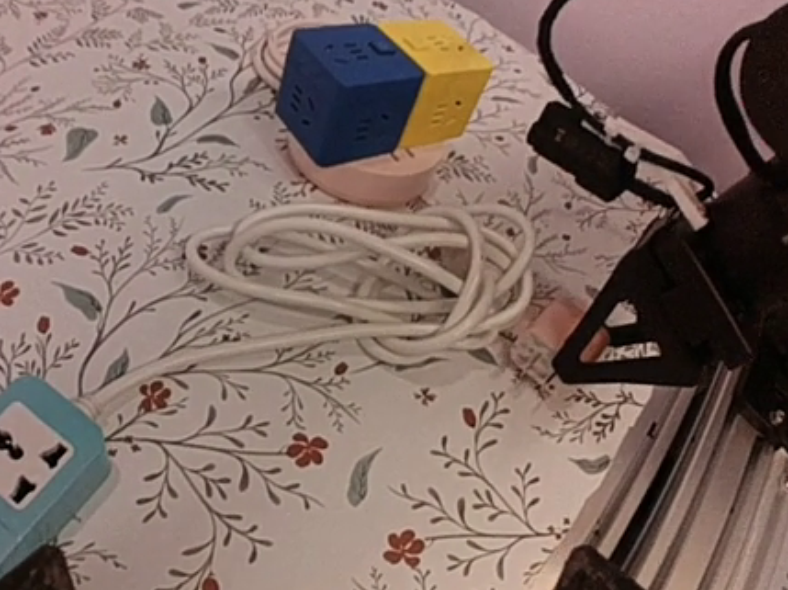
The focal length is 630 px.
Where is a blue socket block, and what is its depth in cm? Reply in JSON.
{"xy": [349, 85], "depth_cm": 31.5}
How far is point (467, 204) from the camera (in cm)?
39.9
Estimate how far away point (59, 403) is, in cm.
23.3
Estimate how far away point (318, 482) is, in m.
0.268
